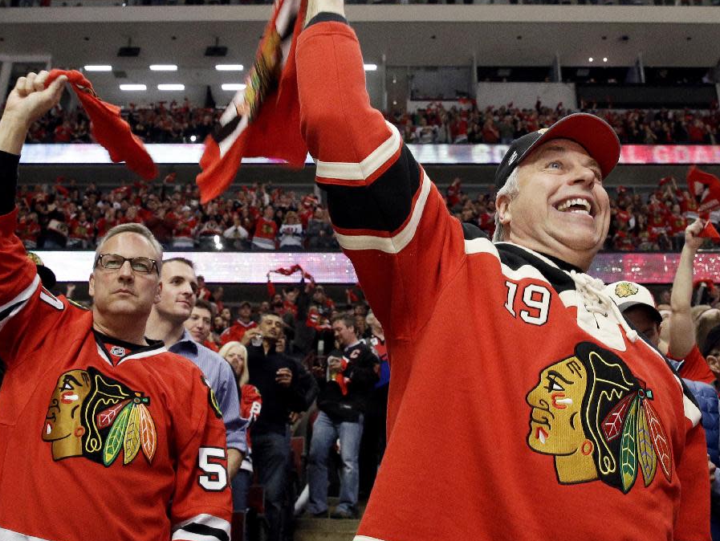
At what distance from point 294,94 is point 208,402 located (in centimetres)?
109

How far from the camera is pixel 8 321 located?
1.99 metres

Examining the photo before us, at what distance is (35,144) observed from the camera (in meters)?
20.1

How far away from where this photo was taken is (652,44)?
2264 cm

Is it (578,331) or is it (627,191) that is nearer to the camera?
(578,331)

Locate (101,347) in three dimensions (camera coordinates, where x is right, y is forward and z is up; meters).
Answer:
(-0.73, 2.11, -0.22)

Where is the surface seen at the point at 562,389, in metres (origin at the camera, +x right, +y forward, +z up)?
(0.29, 1.12, -0.17)

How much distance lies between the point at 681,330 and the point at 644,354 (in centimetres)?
179

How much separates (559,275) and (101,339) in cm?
138

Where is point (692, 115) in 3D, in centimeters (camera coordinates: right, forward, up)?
(901, 2119, 422)

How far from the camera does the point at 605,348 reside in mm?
1220

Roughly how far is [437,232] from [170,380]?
1228mm

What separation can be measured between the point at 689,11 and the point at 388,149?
23442mm

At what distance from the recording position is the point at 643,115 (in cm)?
2101

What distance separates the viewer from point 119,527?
183cm

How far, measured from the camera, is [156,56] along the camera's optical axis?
22.9 metres

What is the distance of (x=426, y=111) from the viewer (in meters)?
21.2

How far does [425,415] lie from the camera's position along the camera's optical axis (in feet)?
3.62

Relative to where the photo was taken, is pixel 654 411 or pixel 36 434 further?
pixel 36 434

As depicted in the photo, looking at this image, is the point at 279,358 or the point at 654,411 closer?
the point at 654,411

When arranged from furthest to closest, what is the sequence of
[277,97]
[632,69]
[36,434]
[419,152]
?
[632,69]
[419,152]
[36,434]
[277,97]

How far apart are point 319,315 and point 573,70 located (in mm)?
16402

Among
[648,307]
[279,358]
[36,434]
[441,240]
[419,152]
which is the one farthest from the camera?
[419,152]
